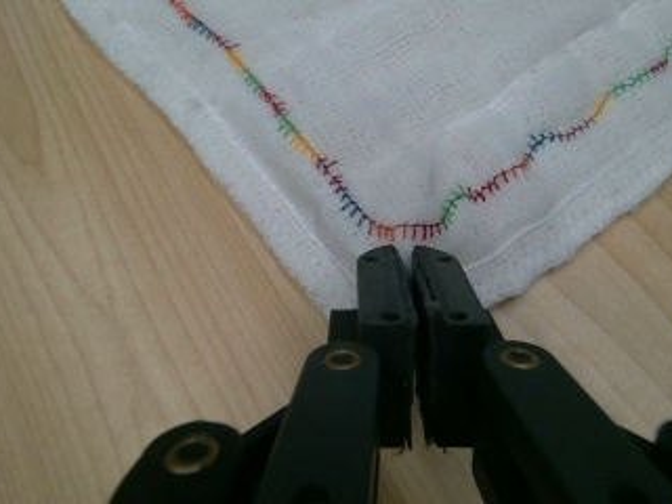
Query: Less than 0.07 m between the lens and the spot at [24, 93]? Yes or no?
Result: no
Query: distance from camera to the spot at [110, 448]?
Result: about 105 mm
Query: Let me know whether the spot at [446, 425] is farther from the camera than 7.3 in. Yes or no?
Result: no
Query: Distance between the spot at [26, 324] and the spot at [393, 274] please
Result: about 93 mm
